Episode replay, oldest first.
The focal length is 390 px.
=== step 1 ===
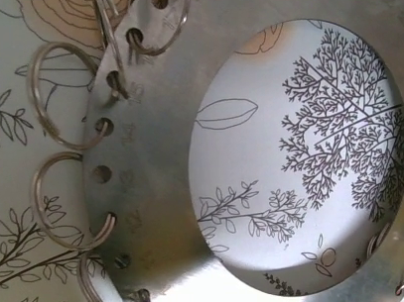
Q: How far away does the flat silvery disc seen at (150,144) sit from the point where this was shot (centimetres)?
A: 10.3 cm
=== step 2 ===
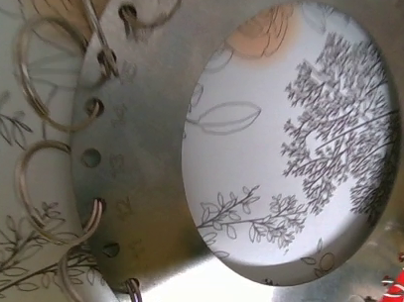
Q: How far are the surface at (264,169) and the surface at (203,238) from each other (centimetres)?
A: 2.8 cm
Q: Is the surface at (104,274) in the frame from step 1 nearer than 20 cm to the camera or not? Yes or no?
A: yes
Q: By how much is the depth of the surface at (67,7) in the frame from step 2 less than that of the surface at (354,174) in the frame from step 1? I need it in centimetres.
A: 5.1 cm
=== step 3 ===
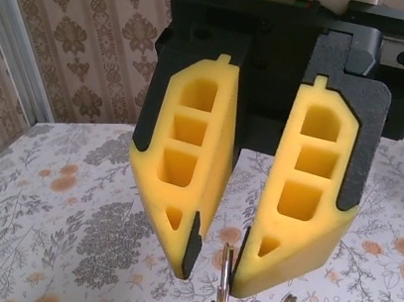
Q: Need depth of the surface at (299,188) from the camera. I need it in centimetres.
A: 10.8 cm
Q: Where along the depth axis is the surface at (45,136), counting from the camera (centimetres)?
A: 75.7 cm
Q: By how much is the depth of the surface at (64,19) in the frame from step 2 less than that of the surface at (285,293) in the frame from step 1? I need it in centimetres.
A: 4.2 cm
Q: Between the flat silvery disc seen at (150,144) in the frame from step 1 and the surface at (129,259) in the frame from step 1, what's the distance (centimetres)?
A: 3.1 cm
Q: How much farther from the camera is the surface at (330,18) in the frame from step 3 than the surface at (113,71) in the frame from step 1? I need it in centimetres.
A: 4.5 cm
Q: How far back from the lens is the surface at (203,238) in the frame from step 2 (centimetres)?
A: 11.1 cm
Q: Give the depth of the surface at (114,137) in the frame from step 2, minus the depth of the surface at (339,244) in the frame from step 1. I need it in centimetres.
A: -4.4 cm
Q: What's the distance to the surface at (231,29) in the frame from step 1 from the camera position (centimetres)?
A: 11.0 cm
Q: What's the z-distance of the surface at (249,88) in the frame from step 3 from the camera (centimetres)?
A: 15.1 cm
